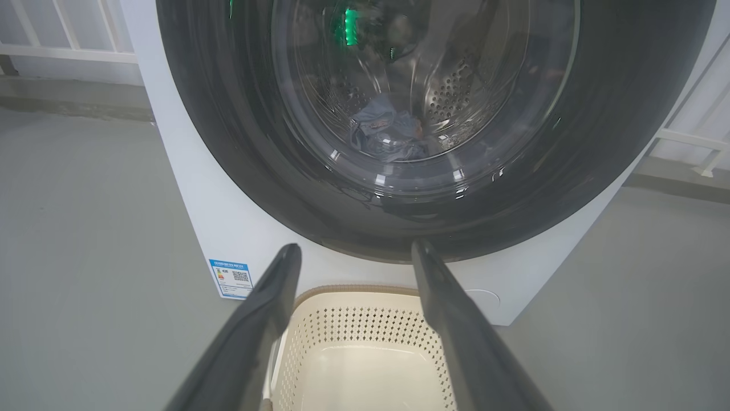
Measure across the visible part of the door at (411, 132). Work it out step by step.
Actual span ≈ 45.5 cm
Edge pixels: (198, 132), (653, 132)
Span in the image = 653 - 198 = 455 px
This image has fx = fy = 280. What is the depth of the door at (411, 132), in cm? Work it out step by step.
Depth = focal length * actual span / span in the image = 280 * 45.5 / 455 = 28.0 cm
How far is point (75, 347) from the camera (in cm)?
42.9
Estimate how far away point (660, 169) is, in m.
1.113
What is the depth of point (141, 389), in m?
0.400
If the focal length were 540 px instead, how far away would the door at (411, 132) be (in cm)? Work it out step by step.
Depth = focal length * actual span / span in the image = 540 * 45.5 / 455 = 54.0 cm
